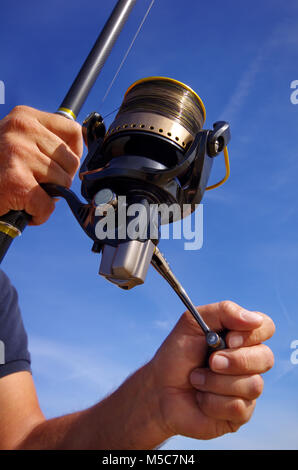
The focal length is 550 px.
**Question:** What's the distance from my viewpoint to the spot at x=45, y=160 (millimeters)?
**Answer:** 445 millimeters.

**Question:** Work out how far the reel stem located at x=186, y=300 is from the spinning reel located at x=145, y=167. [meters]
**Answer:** 0.101 meters.

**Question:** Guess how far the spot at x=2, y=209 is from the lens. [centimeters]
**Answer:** 44.2 centimeters.

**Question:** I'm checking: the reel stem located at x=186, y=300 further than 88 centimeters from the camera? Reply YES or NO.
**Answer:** NO.

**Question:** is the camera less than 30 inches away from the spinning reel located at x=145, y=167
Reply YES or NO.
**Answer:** YES.

